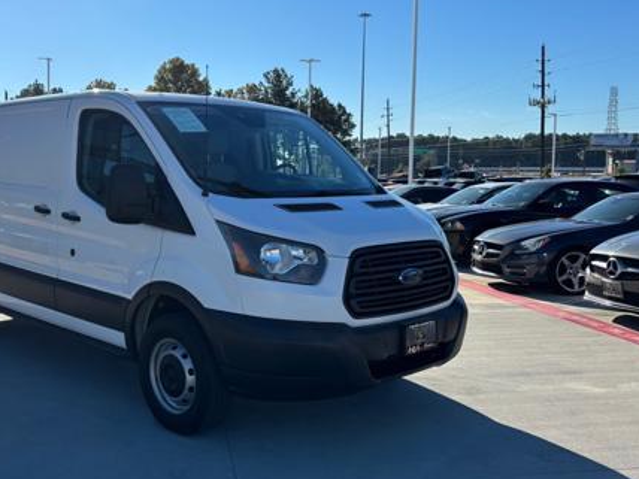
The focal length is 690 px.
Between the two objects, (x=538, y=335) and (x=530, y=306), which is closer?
(x=538, y=335)

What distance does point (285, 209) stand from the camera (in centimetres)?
405

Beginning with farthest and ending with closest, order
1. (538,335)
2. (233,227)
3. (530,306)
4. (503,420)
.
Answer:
(530,306) → (538,335) → (503,420) → (233,227)

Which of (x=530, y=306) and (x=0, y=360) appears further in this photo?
(x=530, y=306)

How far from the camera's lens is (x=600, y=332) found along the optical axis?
7.54m

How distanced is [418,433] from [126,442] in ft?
6.07

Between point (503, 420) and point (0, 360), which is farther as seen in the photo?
point (0, 360)

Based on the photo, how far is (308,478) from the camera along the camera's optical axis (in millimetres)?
3826

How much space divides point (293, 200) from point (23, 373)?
2895 millimetres

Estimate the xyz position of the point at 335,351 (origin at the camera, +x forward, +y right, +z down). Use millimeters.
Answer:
(3815, 83, 615)

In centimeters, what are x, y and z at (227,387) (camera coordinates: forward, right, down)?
(400, -54, 86)

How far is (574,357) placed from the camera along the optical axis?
6.47m

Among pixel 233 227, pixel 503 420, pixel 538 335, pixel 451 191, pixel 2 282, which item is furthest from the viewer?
pixel 451 191

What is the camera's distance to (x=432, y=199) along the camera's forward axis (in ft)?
58.8

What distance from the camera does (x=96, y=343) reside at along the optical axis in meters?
4.84

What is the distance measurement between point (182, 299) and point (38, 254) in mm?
1842

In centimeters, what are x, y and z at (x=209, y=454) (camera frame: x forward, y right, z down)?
(404, -65, 126)

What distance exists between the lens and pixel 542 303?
920cm

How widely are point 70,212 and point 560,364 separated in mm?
4325

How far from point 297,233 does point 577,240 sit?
682 centimetres

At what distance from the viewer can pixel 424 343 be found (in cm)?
428

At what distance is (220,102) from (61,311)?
1.97 m

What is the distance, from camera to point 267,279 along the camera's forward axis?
12.5ft
